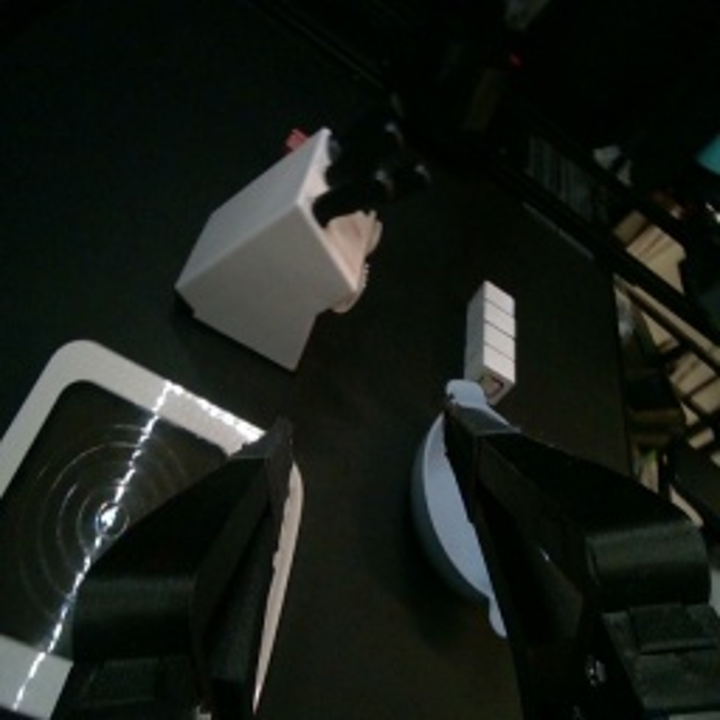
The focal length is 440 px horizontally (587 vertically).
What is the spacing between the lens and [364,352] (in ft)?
1.373

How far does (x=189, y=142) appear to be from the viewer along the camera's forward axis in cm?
43.2

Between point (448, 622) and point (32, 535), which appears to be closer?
point (32, 535)

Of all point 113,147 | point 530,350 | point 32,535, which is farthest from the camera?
point 530,350

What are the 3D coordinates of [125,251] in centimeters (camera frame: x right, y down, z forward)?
(-19.6, -7.0, 36.3)

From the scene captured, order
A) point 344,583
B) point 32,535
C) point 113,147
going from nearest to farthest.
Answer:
point 32,535, point 344,583, point 113,147

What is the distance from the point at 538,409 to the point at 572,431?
46mm

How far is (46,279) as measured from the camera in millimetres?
330

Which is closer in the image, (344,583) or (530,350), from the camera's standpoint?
(344,583)

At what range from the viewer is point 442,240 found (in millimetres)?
524

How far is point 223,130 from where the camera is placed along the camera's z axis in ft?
1.494

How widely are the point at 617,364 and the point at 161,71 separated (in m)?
0.596

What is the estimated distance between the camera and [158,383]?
1.004 ft

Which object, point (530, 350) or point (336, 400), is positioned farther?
point (530, 350)

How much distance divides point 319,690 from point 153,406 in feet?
0.601

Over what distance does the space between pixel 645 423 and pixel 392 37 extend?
0.649 m

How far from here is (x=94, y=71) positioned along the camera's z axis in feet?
1.380

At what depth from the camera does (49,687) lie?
230 mm

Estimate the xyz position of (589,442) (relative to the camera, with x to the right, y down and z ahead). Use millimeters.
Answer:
(255, 67, 491)

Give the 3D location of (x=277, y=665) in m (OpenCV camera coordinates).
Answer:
(-0.056, 0.151, 0.292)

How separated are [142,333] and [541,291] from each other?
46.0 cm

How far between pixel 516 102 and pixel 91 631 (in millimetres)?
761

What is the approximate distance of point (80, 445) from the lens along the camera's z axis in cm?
27.6
